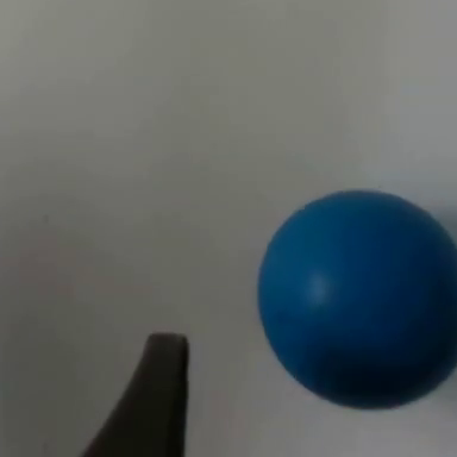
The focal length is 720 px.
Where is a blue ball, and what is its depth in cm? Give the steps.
Position in the image: (365, 299)
Opposite edges: (365, 191), (365, 408)
Apparent span = 408 - 191 = 217 px
Real span: about 4.3 cm
Depth = focal length * real span / apparent span = 720 * 4.3 / 217 = 14.3 cm
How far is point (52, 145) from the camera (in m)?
0.179
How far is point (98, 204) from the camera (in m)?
0.179
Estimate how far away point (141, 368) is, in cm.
10.2
